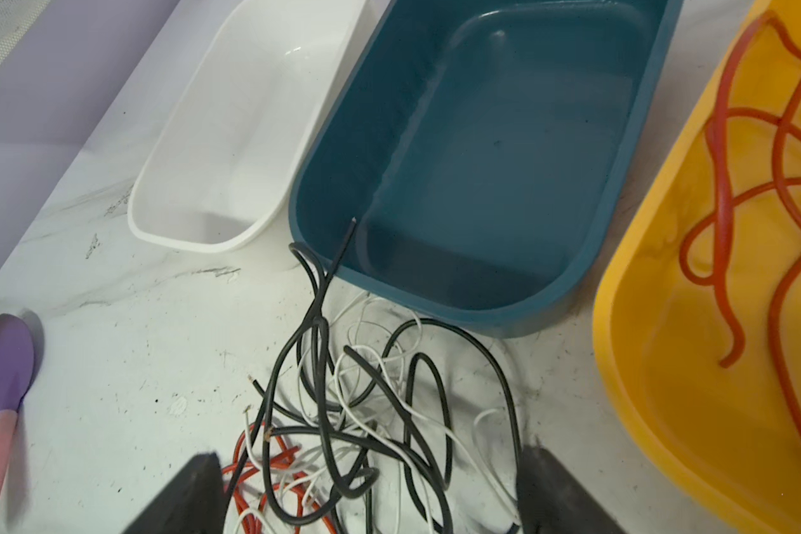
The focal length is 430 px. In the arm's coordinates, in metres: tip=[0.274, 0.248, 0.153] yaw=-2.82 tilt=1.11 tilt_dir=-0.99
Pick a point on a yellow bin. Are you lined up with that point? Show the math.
Yellow bin: at (674, 380)
Going straight down, the gripper lands at: (497, 498)
Error right in the image ≈ 0.082 m
Error up in the image ≈ 0.037 m
Image right, in the arm's axes = (cos(yaw), sin(yaw)) = (cos(-2.82), sin(-2.82)) = (-0.949, -0.316)
Image up, in the arm's axes = (-sin(yaw), cos(yaw)) = (0.316, -0.949)
Move = error right × image right + error up × image up = 0.082 × (-0.949, -0.316) + 0.037 × (0.316, -0.949) = (-0.066, -0.061) m
Target = tip + move = (0.274, 0.248) + (-0.066, -0.061) = (0.208, 0.187) m
Length of the move = √((-0.066)² + (-0.061)²) = 0.090 m
Lined up (within 0.02 m)? 0.090 ≥ 0.02, so no
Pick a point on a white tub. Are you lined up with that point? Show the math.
White tub: at (209, 195)
Going straight down, the gripper lands at: (497, 498)
Error right in the image ≈ -0.214 m
Error up in the image ≈ 0.226 m
Image right, in the arm's axes = (cos(yaw), sin(yaw)) = (cos(-2.82), sin(-2.82)) = (-0.949, -0.316)
Image up, in the arm's axes = (-sin(yaw), cos(yaw)) = (0.316, -0.949)
Move = error right × image right + error up × image up = -0.214 × (-0.949, -0.316) + 0.226 × (0.316, -0.949) = (0.275, -0.147) m
Target = tip + move = (0.274, 0.248) + (0.275, -0.147) = (0.549, 0.101) m
Length of the move = √(0.275² + (-0.147)²) = 0.312 m
Lined up (within 0.02 m)? 0.312 ≥ 0.02, so no
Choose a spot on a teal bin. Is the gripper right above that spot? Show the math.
Teal bin: at (471, 150)
Going straight down, the gripper lands at: (497, 498)
Error right in the image ≈ 0.018 m (as if seen from straight overhead; perspective puts the point's pixel left of the landing spot)
Error up in the image ≈ 0.184 m
Image right, in the arm's axes = (cos(yaw), sin(yaw)) = (cos(-2.82), sin(-2.82)) = (-0.949, -0.316)
Image up, in the arm's axes = (-sin(yaw), cos(yaw)) = (0.316, -0.949)
Move = error right × image right + error up × image up = 0.018 × (-0.949, -0.316) + 0.184 × (0.316, -0.949) = (0.041, -0.180) m
Target = tip + move = (0.274, 0.248) + (0.041, -0.180) = (0.315, 0.068) m
Length of the move = √(0.041² + (-0.180)²) = 0.185 m
Lined up (within 0.02 m)? 0.185 ≥ 0.02, so no
